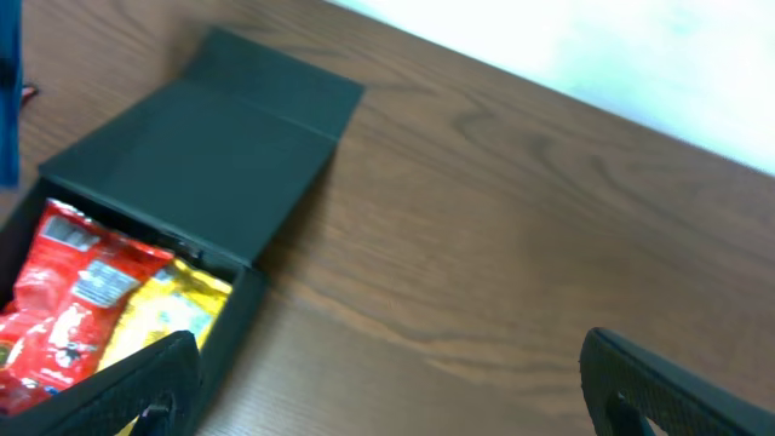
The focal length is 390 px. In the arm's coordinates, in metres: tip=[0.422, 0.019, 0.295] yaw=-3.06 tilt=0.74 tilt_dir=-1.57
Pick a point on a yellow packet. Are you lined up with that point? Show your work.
Yellow packet: pixel (176, 303)
Spot straight below the gripper: (362, 346)
Error right in the picture ≈ -0.163 m
Error up in the picture ≈ 0.033 m
Picture right, in the arm's axes = (cos(yaw), sin(yaw)) = (cos(-3.06), sin(-3.06)) = (-0.997, -0.082)
Picture up, in the arm's axes = (-sin(yaw), cos(yaw)) = (0.082, -0.997)
Move = error right × picture right + error up × picture up = -0.163 × (-0.997, -0.082) + 0.033 × (0.082, -0.997) = (0.165, -0.020) m
Goal = tip + move = (0.422, 0.019) + (0.165, -0.020) = (0.587, -0.001) m
Distance to move = √(0.165² + (-0.020)²) = 0.166 m
Lined up (within 0.02 m)? 0.166 ≥ 0.02, so no
